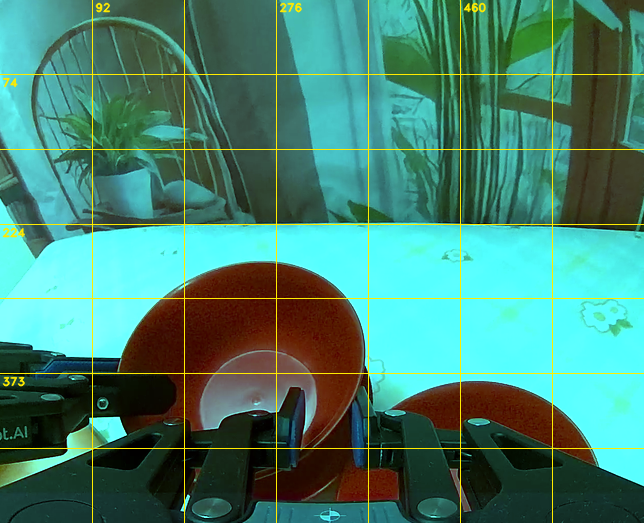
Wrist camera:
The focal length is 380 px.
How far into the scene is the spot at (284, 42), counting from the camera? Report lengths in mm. Estimated at 361 millimetres.
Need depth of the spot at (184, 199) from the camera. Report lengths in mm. 547 millimetres or so.
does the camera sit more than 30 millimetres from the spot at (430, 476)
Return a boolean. True
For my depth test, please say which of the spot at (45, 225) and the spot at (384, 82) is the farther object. I'd go with the spot at (45, 225).
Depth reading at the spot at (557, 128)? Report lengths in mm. Close to 317 millimetres.
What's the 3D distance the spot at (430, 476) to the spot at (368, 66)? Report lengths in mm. About 381 millimetres apart.
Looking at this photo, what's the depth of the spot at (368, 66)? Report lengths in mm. It's roughly 357 millimetres from the lens.
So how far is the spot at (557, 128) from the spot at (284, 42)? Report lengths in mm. I'd say 292 millimetres.
